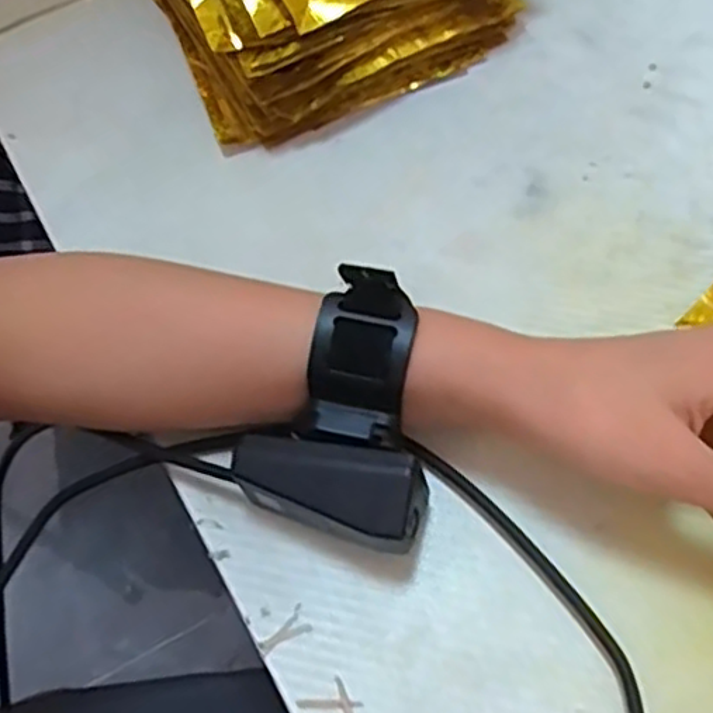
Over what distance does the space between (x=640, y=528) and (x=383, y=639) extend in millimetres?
106

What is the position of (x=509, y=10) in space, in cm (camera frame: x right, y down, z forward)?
(8.2, -18.7, 43.1)

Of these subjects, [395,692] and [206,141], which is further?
[206,141]

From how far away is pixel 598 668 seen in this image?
301mm

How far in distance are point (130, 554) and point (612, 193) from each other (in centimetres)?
88.2

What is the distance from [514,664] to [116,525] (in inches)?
35.69

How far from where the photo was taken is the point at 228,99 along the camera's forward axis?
440mm

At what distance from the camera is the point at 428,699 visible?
0.306 meters

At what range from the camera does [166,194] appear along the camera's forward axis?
1.383 ft

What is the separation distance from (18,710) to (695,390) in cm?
43.0

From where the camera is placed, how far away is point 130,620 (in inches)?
42.19

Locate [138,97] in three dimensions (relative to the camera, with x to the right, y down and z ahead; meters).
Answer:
(-0.114, -0.137, 0.442)

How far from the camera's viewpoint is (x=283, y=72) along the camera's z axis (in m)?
0.392

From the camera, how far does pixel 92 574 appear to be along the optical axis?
3.639 ft

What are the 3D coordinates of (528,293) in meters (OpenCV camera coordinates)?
(0.079, -0.029, 0.375)

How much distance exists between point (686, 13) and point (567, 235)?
0.548 feet

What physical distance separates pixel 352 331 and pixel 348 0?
17.6 centimetres

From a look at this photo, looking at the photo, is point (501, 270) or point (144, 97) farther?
point (144, 97)

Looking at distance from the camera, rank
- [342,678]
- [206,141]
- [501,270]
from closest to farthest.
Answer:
[342,678], [501,270], [206,141]

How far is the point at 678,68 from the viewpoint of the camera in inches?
16.72

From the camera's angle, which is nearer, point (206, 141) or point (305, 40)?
point (305, 40)

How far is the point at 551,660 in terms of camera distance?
0.305 m

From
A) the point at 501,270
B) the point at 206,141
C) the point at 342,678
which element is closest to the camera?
the point at 342,678
